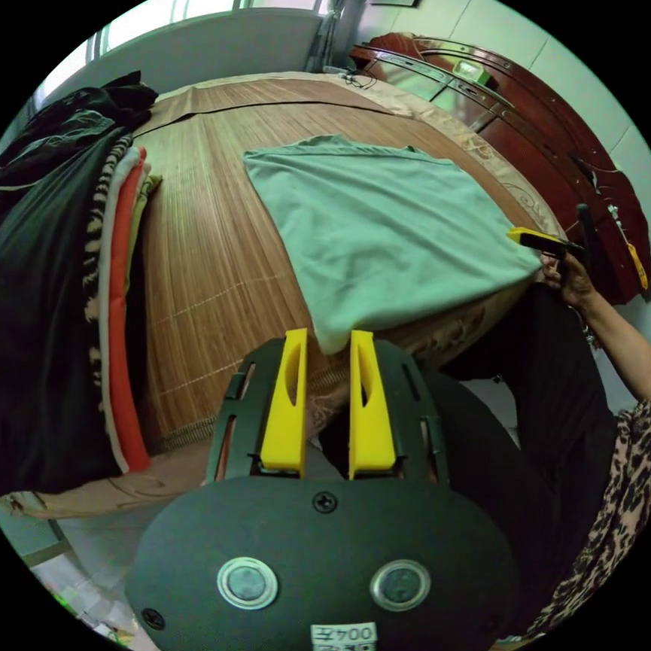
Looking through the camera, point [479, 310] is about 317 mm away.
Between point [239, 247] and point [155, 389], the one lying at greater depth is point [239, 247].
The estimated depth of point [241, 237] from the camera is 263 mm.
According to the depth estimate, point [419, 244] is 307 mm from the camera.
